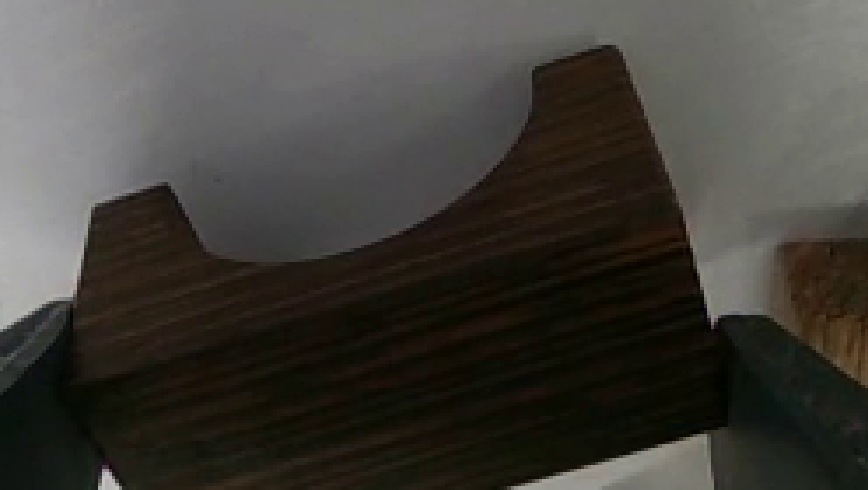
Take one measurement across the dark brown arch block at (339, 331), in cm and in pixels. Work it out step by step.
Real size ≈ 6.1 cm
Endpoints: (79, 407), (684, 231)
Size in the image = √((684 − 79)² + (407 − 231)²) = 630 px
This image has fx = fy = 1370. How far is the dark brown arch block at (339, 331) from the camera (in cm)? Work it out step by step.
Distance from the camera = focal length × real size ÷ size in the image = 1370 × 6.1 ÷ 630 = 13.3 cm
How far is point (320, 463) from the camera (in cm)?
13.7
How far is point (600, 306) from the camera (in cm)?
12.8
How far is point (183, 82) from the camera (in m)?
0.149
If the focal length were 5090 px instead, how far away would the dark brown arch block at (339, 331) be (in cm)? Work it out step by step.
Distance from the camera = focal length × real size ÷ size in the image = 5090 × 6.1 ÷ 630 = 49.3 cm
